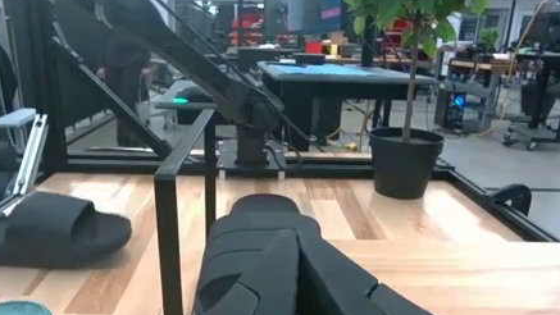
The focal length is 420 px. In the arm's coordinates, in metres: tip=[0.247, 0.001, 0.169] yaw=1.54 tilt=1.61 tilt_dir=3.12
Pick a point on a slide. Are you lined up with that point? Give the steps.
Slide: pixel (23, 229)
Going straight down, the gripper lands: below the image
Error right in the image ≈ -0.256 m
Error up in the image ≈ 0.314 m
Image right, in the arm's axes = (cos(yaw), sin(yaw)) = (cos(1.54), sin(1.54)) = (0.031, 1.000)
Image up, in the arm's axes = (-sin(yaw), cos(yaw)) = (-1.000, 0.031)
Move = error right × image right + error up × image up = -0.256 × (0.031, 1.000) + 0.314 × (-1.000, 0.031) = (-0.322, -0.246) m
Target = tip + move = (0.247, 0.001) + (-0.322, -0.246) = (-0.075, -0.245) m
Distance to move = √((-0.322)² + (-0.246)²) = 0.405 m
Lined up (within 0.02 m)? 0.405 ≥ 0.02, so no
